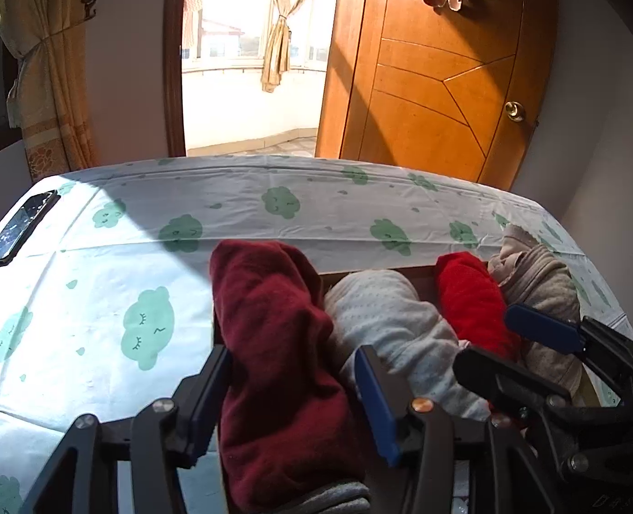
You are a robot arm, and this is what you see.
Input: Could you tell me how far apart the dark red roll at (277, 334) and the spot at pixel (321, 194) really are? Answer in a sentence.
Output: It comes to 9.3 inches.
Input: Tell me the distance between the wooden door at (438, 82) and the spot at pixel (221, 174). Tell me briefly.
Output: Straight line: 32.2 inches.
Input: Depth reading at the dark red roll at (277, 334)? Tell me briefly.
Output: About 4.3 inches from the camera.
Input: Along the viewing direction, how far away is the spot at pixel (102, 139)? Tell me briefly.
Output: Looks like 24.1 inches.
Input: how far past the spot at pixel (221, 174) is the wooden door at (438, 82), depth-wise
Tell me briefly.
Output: Approximately 16.0 inches.
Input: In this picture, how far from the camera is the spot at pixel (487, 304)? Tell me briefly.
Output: Roughly 6.2 inches from the viewpoint.
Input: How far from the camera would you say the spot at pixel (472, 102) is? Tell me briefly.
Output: 26.4 inches, roughly.
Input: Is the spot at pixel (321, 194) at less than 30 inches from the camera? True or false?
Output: True.
